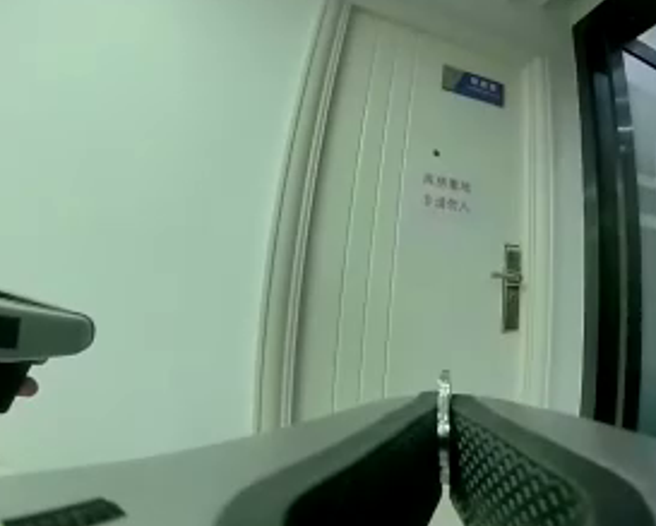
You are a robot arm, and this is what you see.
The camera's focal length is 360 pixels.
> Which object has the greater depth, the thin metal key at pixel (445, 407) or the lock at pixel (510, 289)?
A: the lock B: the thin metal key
A
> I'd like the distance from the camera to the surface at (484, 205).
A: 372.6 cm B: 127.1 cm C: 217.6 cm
B
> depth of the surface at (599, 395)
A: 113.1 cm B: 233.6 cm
A
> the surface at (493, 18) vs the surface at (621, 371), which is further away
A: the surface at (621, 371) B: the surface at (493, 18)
B
